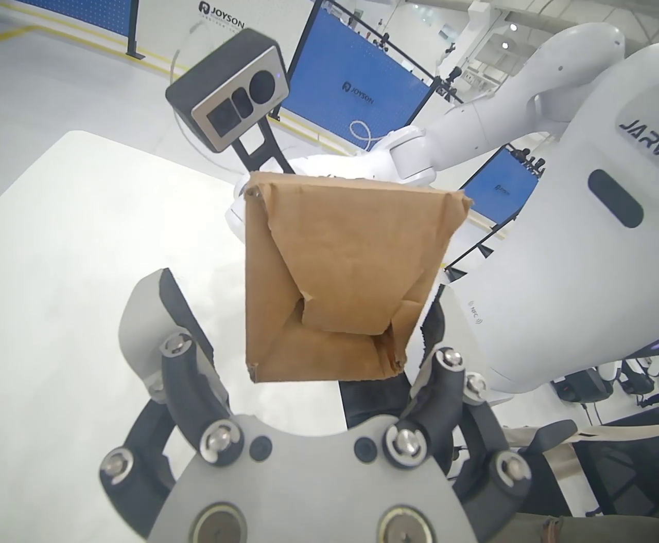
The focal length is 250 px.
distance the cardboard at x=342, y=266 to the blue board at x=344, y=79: 3.2 m.
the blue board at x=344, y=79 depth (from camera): 2.5 m.
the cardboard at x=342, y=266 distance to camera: 0.1 m.
